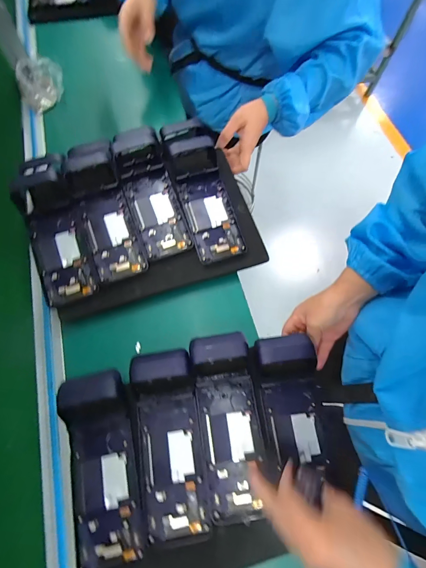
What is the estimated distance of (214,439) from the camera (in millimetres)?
398

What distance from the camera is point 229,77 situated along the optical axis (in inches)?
28.84

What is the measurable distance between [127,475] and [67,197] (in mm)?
420

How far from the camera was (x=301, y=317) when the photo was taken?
449mm

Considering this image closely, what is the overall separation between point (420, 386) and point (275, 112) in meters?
0.56

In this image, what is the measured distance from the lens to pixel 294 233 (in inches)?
81.42

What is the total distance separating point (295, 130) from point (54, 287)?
1.779 ft

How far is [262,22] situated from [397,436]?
2.466 feet

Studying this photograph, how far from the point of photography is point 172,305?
19.13 inches

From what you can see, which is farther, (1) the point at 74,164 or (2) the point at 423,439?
(1) the point at 74,164

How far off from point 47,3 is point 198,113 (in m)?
0.51

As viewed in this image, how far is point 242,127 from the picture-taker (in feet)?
1.82

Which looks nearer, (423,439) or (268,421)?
(423,439)

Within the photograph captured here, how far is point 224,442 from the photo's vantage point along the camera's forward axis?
39.7 centimetres

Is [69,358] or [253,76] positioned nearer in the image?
[69,358]

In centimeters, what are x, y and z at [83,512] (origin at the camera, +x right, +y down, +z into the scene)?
(-16.2, 28.5, 36.8)

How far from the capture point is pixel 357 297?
0.40 metres

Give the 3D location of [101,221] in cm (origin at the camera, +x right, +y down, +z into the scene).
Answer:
(-18.8, -10.6, 50.1)

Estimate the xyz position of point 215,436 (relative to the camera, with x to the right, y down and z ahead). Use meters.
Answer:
(0.004, 0.206, 0.400)

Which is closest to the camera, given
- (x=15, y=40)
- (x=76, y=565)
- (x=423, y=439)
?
(x=423, y=439)

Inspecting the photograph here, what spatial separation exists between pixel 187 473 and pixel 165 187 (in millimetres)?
443

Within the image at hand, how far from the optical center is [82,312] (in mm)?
458

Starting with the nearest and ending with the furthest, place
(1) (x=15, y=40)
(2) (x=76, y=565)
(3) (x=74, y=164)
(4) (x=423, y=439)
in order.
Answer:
(4) (x=423, y=439) → (2) (x=76, y=565) → (3) (x=74, y=164) → (1) (x=15, y=40)
